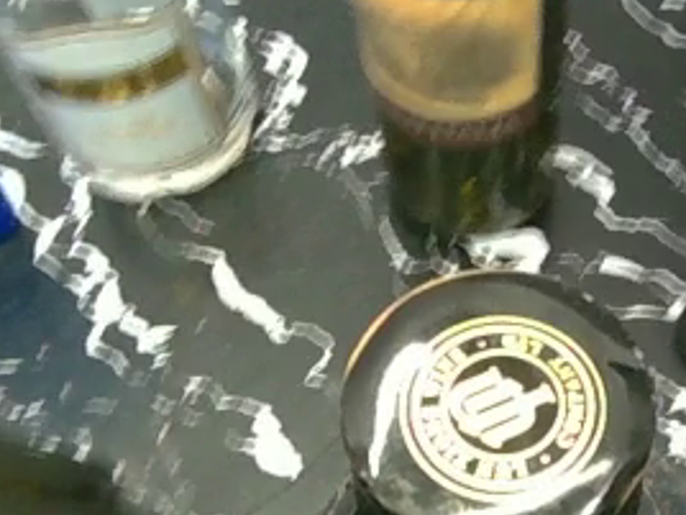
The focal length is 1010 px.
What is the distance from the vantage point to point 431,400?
0.108 metres

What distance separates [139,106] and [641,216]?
0.208 m

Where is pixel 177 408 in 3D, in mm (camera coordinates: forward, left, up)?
(402, 63, -59)

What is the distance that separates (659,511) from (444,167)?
0.933ft

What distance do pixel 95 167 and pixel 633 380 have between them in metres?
0.361

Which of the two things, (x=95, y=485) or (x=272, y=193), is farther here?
(x=272, y=193)

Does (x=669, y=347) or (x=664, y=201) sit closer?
(x=669, y=347)

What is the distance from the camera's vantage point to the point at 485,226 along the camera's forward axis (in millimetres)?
418

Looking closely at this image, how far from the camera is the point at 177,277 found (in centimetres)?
43.5

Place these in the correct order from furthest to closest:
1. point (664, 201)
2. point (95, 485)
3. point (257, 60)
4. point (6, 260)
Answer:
point (257, 60)
point (6, 260)
point (664, 201)
point (95, 485)

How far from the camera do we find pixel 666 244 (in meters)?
0.412

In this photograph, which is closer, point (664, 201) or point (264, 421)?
point (264, 421)

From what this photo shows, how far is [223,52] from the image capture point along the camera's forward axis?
16.63 inches

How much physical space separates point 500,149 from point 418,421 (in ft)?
0.891

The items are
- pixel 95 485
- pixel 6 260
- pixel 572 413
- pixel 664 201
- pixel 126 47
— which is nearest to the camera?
pixel 572 413

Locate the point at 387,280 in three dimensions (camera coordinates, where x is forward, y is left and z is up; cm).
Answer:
(42.1, -2.0, -1.0)

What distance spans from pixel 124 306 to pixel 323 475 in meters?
0.325

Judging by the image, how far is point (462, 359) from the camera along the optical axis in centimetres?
11.0

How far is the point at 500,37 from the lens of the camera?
12.48 inches

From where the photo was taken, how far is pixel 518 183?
1.296 ft

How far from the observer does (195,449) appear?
393 mm

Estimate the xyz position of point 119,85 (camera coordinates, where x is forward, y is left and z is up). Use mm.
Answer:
(391, 80, 62)

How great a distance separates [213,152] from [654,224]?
0.189m
